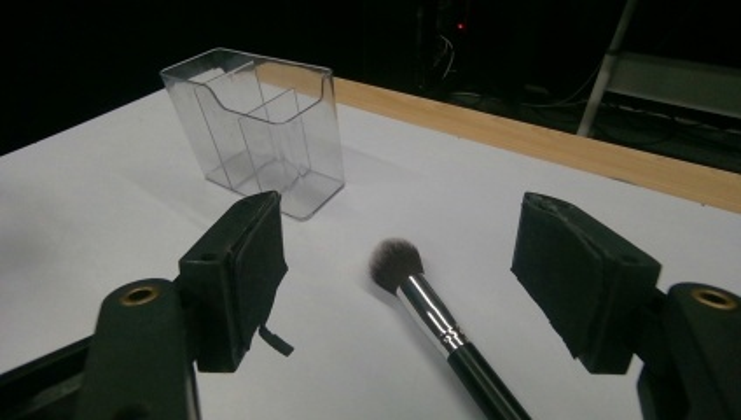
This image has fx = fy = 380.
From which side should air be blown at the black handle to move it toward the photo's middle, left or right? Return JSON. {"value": "right"}
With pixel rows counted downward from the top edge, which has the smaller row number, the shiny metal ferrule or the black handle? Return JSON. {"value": "the shiny metal ferrule"}
